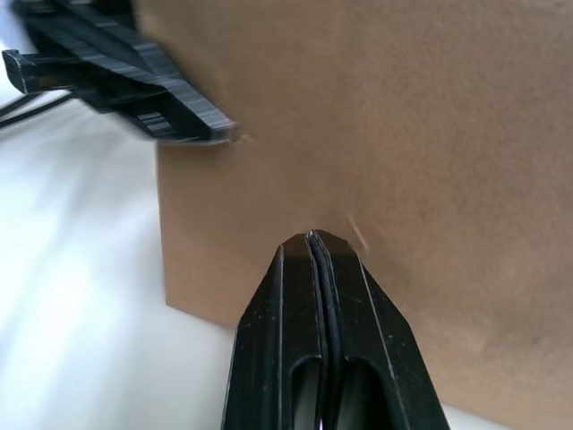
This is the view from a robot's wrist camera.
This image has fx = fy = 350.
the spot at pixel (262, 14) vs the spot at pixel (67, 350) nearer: spot at pixel (262, 14)
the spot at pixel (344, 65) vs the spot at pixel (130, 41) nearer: spot at pixel (344, 65)
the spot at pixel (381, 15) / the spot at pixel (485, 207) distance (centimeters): 4.6
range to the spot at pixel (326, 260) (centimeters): 7.4
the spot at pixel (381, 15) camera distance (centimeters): 6.9
